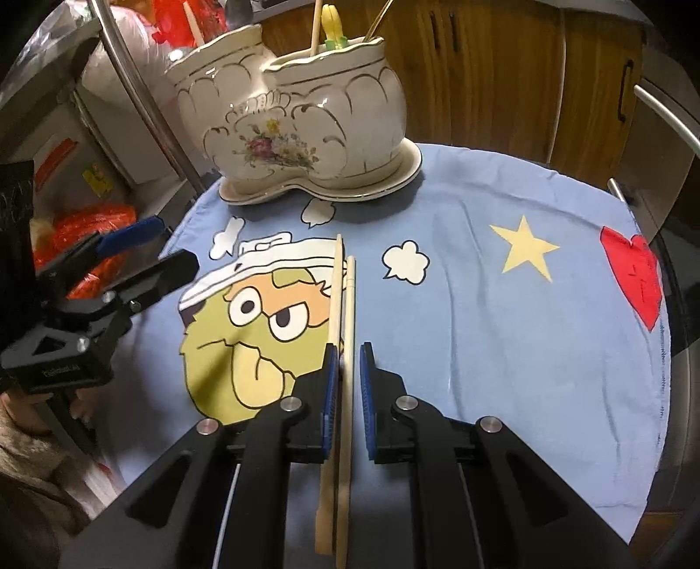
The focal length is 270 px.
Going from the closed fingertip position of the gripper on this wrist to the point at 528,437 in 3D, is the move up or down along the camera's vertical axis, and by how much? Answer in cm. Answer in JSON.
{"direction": "down", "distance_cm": 3.5}

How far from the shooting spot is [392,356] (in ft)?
0.438

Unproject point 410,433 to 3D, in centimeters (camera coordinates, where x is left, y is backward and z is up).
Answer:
(-1.7, -6.4, -4.0)

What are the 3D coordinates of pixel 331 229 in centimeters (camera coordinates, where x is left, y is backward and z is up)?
(1.1, -19.4, 4.2)

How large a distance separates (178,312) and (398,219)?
18.2 cm

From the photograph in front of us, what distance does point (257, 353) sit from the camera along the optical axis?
0.152 metres

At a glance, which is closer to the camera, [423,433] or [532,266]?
[423,433]

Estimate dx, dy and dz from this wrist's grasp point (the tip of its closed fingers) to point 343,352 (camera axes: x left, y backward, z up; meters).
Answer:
(0.003, -0.012, 0.002)

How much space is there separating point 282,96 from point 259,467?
0.173m

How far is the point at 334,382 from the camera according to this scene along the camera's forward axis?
0.095 m

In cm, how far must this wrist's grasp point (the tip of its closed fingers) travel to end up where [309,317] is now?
4.2

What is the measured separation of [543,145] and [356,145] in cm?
101.7

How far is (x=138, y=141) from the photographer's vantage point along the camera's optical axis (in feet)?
1.733

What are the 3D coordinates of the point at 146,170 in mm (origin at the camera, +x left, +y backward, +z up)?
(607, -592, 356)

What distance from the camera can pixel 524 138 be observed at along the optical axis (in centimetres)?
72.1

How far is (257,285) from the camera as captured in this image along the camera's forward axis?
0.590 ft

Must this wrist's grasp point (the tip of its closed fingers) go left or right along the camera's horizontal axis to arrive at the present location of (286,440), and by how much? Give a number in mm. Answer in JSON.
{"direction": "left", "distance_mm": 17}

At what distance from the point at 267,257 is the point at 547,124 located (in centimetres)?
104.4

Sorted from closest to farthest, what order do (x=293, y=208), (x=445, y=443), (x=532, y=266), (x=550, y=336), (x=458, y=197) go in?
(x=445, y=443)
(x=550, y=336)
(x=532, y=266)
(x=458, y=197)
(x=293, y=208)

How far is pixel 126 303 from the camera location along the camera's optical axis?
86 mm

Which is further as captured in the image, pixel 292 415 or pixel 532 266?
pixel 532 266

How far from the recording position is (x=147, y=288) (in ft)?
0.313

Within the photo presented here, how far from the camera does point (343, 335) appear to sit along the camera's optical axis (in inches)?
5.75

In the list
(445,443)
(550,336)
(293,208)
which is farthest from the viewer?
(293,208)

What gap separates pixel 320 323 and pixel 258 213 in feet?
0.413

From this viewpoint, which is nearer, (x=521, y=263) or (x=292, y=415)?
(x=292, y=415)

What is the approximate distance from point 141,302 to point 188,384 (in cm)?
8.1
